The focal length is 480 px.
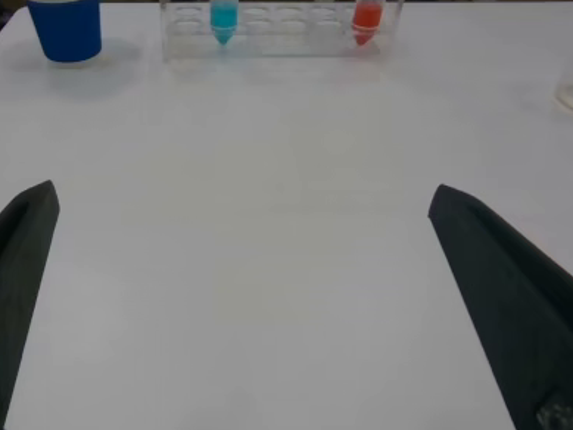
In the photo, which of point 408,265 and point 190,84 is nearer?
point 408,265

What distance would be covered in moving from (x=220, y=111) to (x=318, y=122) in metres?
0.087

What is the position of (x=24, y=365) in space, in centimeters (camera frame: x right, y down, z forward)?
(-13.4, 7.8, 22.6)

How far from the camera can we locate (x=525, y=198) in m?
0.373

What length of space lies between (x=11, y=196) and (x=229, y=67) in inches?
10.22

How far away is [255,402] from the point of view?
9.12 inches

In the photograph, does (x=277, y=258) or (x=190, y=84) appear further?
(x=190, y=84)

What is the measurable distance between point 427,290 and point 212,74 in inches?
11.68

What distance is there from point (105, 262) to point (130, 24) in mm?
372

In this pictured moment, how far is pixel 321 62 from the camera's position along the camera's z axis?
508mm

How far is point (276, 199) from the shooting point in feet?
1.119

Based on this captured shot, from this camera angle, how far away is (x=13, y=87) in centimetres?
41.6

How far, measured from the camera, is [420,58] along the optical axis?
535mm

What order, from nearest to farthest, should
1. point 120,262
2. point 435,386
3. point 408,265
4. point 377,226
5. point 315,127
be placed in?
1. point 435,386
2. point 120,262
3. point 408,265
4. point 377,226
5. point 315,127

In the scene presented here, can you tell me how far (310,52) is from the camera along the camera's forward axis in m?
0.520

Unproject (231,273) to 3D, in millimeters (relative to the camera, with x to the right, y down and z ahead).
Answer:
(-34, 35, 288)

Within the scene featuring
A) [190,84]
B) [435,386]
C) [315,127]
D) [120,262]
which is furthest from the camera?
[190,84]

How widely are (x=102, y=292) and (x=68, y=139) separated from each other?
0.539 feet

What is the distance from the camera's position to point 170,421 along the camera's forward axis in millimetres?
218

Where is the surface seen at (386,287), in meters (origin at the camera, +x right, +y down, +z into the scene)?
(0.058, 0.043, 0.295)

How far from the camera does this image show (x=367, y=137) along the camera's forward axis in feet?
1.348

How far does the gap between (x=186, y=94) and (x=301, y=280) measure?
0.763 ft

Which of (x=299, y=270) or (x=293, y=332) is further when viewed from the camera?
(x=299, y=270)
